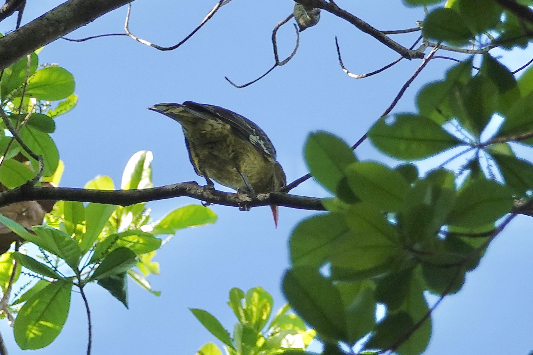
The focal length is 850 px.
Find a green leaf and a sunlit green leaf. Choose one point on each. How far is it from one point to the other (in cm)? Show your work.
Green leaf: at (410, 136), depth ≈ 91.7 cm
Sunlit green leaf: at (42, 316), depth ≈ 128.2 cm
Offset across the image ≈ 55.5 cm
Depth offset = 128.2 - 91.7 = 36.5 cm
Distance = sqrt(offset across the image^2 + depth offset^2) = sqrt(55.5^2 + 36.5^2) = 66.4 cm
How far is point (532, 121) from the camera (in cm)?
89.3
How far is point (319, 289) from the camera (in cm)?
86.1
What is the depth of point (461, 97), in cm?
90.2
